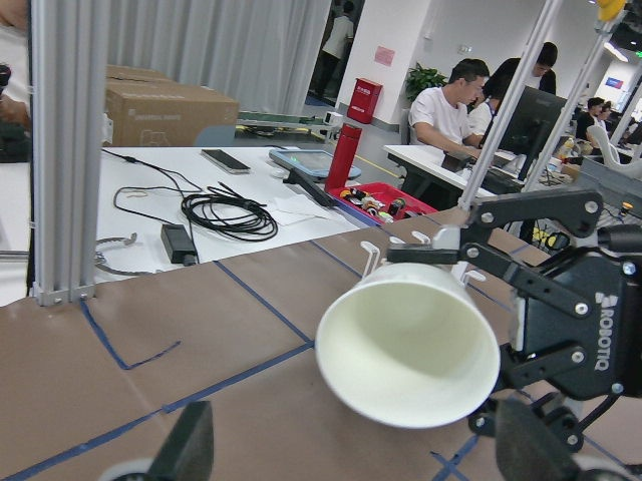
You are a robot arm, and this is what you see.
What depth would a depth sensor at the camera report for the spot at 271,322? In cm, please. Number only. 69.2
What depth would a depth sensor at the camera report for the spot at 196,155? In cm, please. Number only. 141.2
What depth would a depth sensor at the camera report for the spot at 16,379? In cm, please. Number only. 48.2
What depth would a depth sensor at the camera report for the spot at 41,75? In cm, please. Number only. 44.9
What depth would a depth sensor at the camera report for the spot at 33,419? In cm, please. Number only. 45.0
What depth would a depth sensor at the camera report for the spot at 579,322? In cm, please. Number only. 24.5
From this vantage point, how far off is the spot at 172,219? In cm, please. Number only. 102.7
